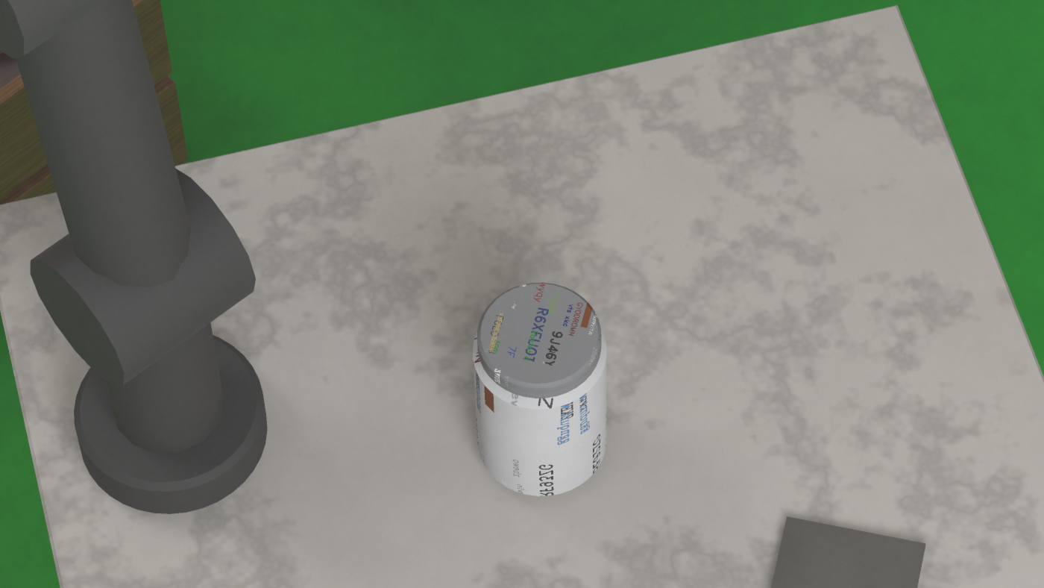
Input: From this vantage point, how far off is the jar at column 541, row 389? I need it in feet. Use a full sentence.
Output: Relative to the camera, the jar at column 541, row 389 sits at a depth of 6.7 ft.
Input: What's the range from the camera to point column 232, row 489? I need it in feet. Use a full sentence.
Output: The range from the camera to point column 232, row 489 is 7.1 ft.
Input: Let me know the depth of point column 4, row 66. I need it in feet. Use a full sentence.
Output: By my estimate, point column 4, row 66 is 10.0 ft from the camera.
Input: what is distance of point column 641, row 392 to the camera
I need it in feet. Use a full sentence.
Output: The distance between the camera and point column 641, row 392 comes out to 7.2 ft.
